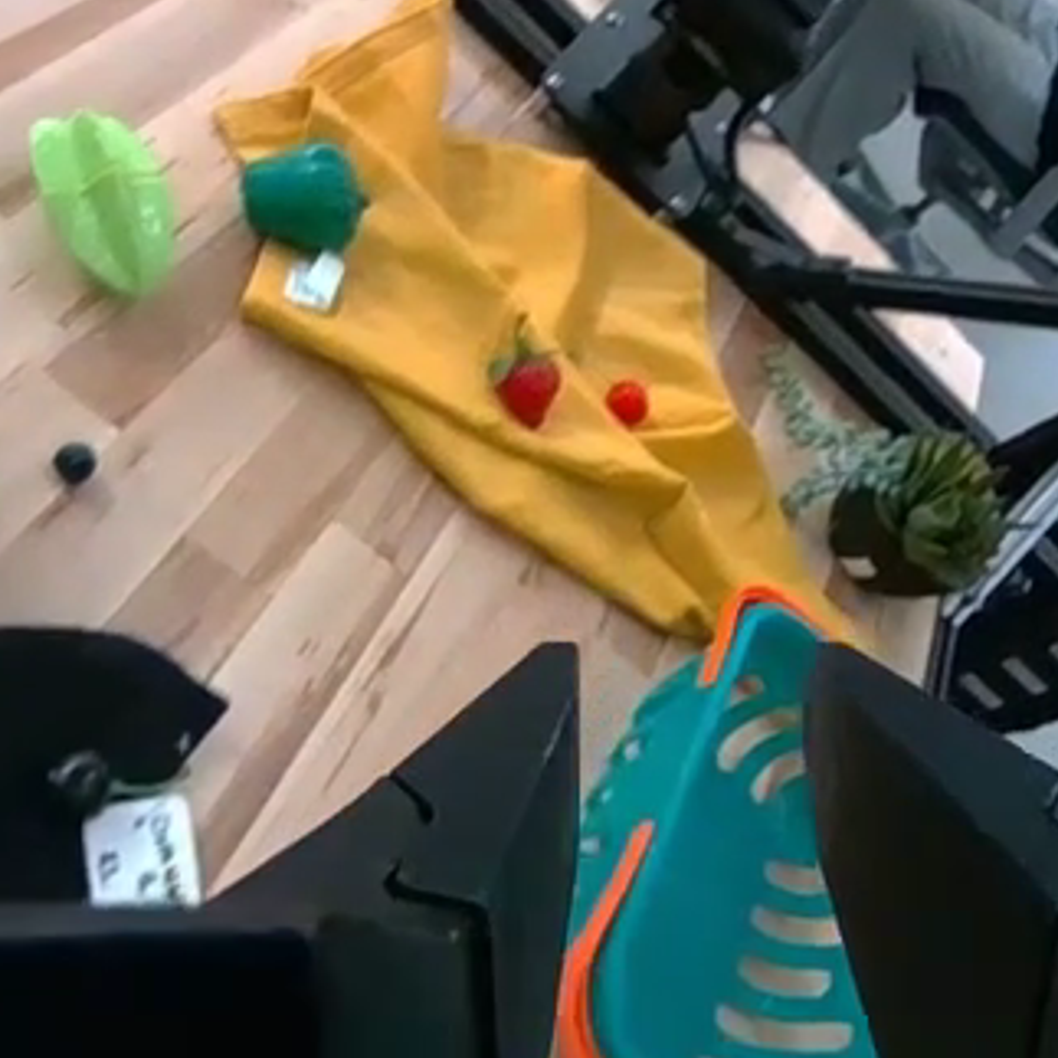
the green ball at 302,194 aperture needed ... 5.5 centimeters
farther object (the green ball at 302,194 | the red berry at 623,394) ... the red berry
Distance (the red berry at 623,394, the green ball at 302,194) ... 20.0 centimeters
